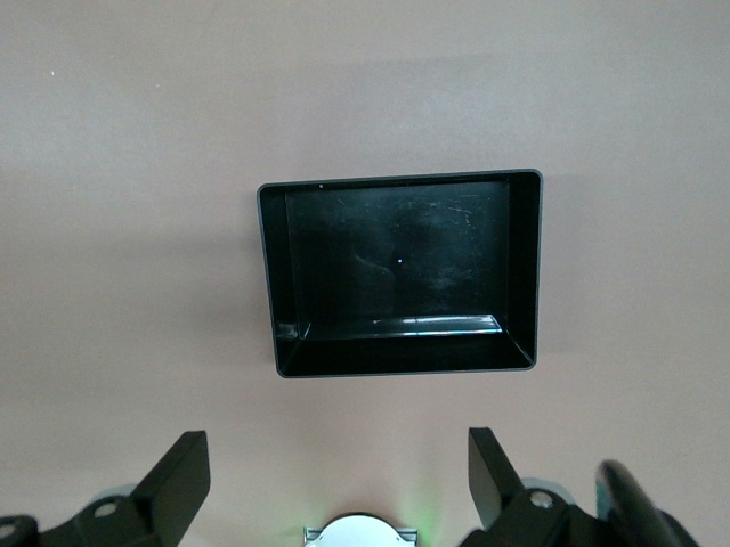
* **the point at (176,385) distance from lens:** 678 millimeters
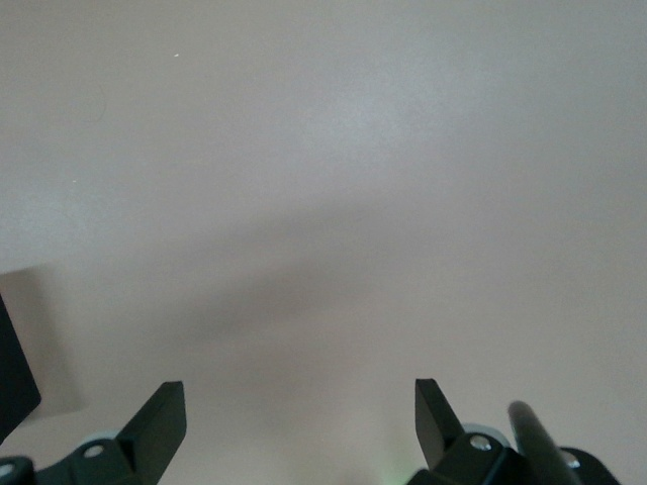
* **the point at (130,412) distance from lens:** 661 millimeters
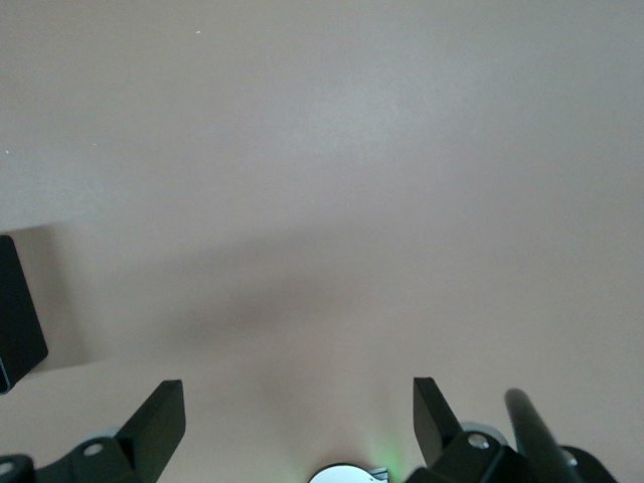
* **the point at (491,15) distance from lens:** 593 millimeters
